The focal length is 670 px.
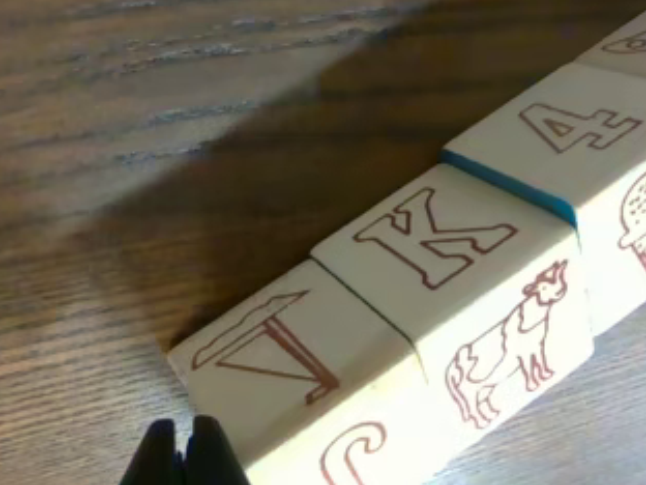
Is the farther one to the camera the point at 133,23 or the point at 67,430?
the point at 67,430

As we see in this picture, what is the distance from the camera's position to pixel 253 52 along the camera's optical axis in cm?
10.1

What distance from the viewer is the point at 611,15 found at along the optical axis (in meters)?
0.138

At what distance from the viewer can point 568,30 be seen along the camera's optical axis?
13.3 centimetres

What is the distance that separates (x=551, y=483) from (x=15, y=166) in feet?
0.566

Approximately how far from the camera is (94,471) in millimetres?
118

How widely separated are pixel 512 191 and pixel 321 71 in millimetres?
37

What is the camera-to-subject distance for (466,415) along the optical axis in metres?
0.111

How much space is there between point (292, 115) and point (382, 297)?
3.2 cm

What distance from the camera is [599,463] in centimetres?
21.1

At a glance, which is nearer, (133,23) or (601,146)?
(133,23)

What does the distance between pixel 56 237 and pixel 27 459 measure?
0.042 metres

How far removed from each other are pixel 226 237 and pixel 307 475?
3.9 centimetres

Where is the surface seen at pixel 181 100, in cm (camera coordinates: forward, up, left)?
(9.7, 2.1, 2.1)

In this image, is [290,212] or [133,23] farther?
[290,212]

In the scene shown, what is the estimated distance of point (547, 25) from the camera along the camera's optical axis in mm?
130

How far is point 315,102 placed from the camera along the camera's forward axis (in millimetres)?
110

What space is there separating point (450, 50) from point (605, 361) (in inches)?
4.14

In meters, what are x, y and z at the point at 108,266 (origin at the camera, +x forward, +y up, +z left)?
(0.102, -0.004, 0.034)

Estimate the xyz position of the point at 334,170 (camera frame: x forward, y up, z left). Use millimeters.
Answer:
(118, 12, -1)

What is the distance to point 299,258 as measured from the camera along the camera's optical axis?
0.400ft
